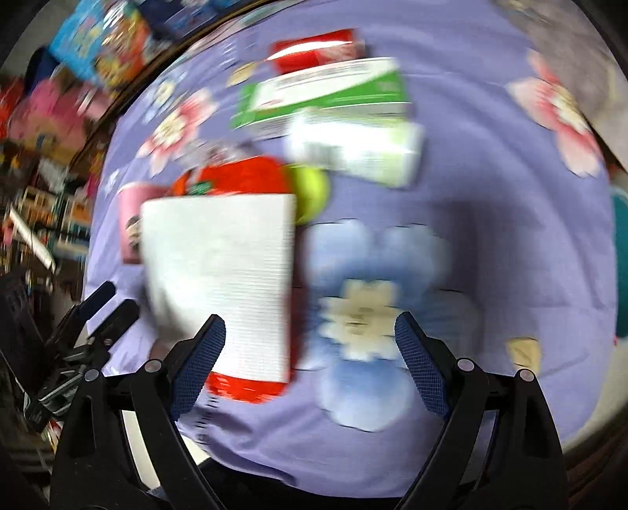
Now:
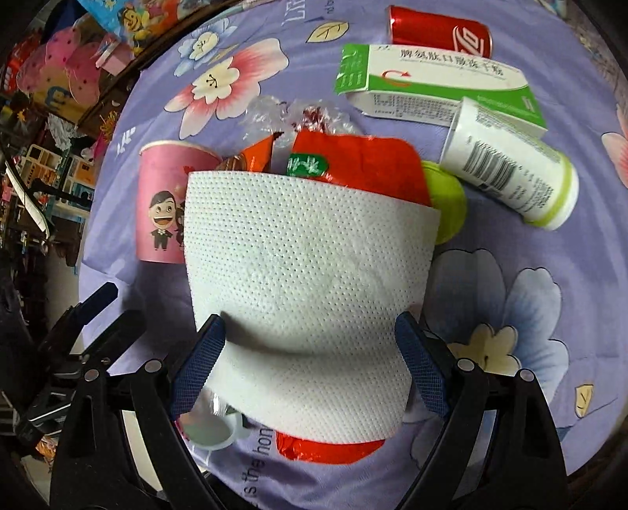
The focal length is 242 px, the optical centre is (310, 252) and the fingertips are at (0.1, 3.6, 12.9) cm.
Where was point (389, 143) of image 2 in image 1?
[255, 161]
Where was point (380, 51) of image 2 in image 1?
[260, 88]
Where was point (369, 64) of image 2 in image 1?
[250, 103]
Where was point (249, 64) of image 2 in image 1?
[191, 112]
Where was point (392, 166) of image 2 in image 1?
[257, 175]
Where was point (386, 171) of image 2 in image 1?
[254, 180]
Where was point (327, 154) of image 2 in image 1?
[213, 179]
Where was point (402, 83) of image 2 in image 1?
[272, 110]
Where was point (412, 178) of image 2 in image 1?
[272, 180]
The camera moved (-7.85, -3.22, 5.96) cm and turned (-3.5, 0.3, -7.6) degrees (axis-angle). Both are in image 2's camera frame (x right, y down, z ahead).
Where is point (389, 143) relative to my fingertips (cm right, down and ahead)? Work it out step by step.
Same point in image 1: (255, 161)
Lens distortion: too large to triangulate
Estimated depth ≈ 12.0 cm
Right of the camera ≈ 4.4 cm
Down from the camera ≈ -6.1 cm
Offset = (right, down, depth) − fingertips = (4.4, -6.1, 12.0) − (0.1, 3.6, 12.9) = (4.3, -9.7, -0.9) cm
If I closed now, would that point be between the fingertips? no
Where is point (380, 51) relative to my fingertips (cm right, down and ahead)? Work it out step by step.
Same point in image 1: (260, 88)
Lens distortion: too large to triangulate
Estimated depth ≈ 13.4 cm
Right of the camera ≈ 5.5 cm
Down from the camera ≈ -15.8 cm
Offset = (right, down, depth) − fingertips = (5.5, -15.8, 13.4) − (0.1, 3.6, 12.9) = (5.4, -19.4, 0.5) cm
If I closed now, would that point be between the fingertips? no
